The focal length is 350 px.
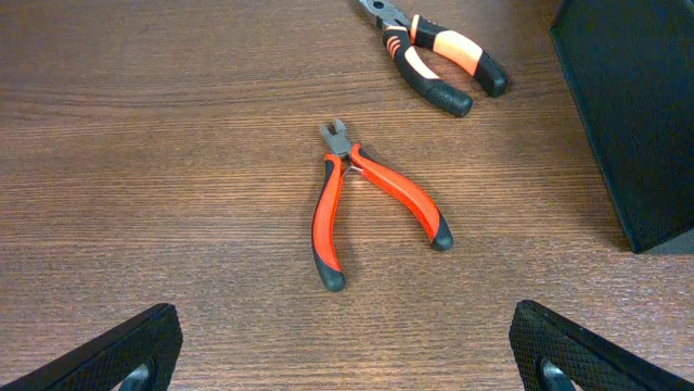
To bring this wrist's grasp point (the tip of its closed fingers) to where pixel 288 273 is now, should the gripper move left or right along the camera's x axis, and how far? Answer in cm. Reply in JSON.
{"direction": "left", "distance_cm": 3.1}

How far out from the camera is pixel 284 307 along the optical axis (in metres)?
0.185

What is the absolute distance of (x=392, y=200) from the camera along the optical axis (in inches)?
8.28

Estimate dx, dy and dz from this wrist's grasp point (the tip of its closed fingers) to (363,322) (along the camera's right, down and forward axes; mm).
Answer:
(9, 30, 84)

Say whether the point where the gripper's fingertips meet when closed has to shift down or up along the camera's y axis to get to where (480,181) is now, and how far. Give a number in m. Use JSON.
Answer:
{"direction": "up", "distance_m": 0.042}

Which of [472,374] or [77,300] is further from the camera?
[77,300]

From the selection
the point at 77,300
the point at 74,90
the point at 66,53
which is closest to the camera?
the point at 77,300

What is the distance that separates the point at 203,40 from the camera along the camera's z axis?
29.4cm

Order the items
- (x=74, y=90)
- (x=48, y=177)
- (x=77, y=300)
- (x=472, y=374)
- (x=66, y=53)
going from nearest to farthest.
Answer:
(x=472, y=374), (x=77, y=300), (x=48, y=177), (x=74, y=90), (x=66, y=53)

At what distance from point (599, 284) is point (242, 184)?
208 millimetres

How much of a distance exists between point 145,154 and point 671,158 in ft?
0.975

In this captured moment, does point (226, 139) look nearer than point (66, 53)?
Yes

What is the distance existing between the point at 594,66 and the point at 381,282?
18.3 cm

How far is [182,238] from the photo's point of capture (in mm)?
209

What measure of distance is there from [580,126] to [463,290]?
0.450 feet

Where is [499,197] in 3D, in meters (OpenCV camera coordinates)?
(0.089, 0.000, 0.206)

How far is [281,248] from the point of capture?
20.1 cm

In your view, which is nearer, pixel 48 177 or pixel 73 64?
pixel 48 177

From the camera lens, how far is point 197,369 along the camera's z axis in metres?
0.174

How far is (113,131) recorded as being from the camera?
0.829 ft

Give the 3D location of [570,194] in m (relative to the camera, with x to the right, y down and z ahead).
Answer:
(0.130, -0.001, 0.203)

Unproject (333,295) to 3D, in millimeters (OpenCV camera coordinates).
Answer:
(-8, 53, 187)

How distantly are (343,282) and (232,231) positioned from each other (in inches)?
2.97

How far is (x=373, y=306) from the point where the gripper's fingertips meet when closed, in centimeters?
9.1

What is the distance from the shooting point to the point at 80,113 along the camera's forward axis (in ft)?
0.866

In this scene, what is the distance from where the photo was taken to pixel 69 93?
27.5 centimetres

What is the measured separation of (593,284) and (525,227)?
42 mm
